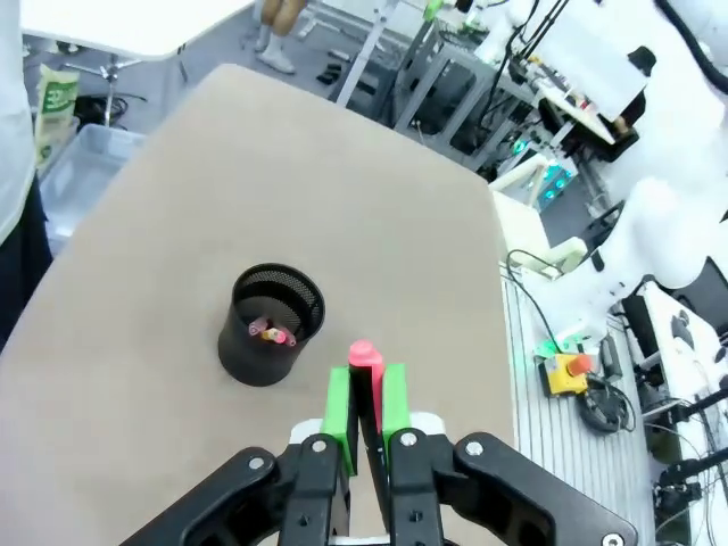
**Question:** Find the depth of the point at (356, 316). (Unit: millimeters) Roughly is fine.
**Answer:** 501 mm

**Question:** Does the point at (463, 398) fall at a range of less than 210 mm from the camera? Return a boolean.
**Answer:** false

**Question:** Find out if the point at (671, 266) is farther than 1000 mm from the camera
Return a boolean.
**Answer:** false

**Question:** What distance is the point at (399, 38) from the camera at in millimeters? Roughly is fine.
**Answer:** 3506 mm

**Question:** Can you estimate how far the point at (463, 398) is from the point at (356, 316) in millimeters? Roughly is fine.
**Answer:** 171 mm

